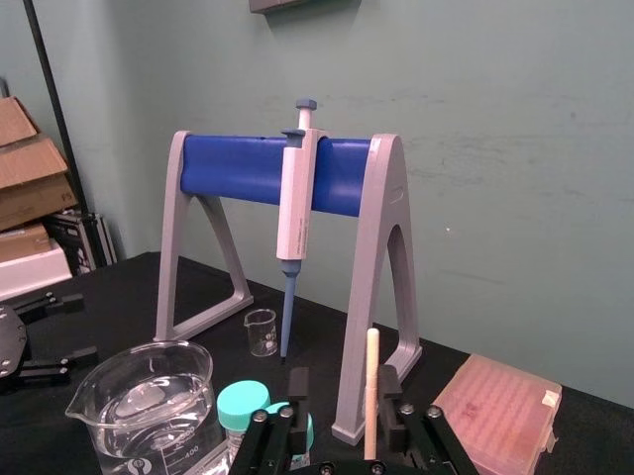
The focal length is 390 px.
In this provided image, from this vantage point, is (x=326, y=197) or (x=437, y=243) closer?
(x=326, y=197)

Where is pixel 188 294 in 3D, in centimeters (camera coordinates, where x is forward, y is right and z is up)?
(68.0, -23.1, -8.8)

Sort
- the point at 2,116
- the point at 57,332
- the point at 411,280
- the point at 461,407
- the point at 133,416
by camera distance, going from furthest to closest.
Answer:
the point at 2,116 → the point at 57,332 → the point at 411,280 → the point at 461,407 → the point at 133,416

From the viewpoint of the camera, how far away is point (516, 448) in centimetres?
29.2

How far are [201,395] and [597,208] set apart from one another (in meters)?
0.618

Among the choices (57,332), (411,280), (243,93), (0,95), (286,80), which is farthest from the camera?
(0,95)

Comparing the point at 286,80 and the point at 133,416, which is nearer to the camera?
the point at 133,416

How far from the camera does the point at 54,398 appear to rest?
441 millimetres

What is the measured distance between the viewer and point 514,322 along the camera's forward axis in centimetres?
72.6

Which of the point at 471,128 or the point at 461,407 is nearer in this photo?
the point at 461,407

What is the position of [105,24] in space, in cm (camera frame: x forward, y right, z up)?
(122.0, -68.0, 69.5)

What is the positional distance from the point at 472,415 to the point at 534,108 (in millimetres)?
493

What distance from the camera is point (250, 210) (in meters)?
1.079

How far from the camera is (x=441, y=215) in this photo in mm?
745

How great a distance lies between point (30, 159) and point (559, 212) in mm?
1775

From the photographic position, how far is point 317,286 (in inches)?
39.92

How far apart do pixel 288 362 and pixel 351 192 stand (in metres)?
0.245

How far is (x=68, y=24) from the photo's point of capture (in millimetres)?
1352

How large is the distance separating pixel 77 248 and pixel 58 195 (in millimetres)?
247

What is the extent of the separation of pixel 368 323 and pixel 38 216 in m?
1.749

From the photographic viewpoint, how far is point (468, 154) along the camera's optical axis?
681mm

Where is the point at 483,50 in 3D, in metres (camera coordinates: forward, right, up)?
(0.616, 0.260, 0.308)

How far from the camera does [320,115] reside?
84.0 centimetres
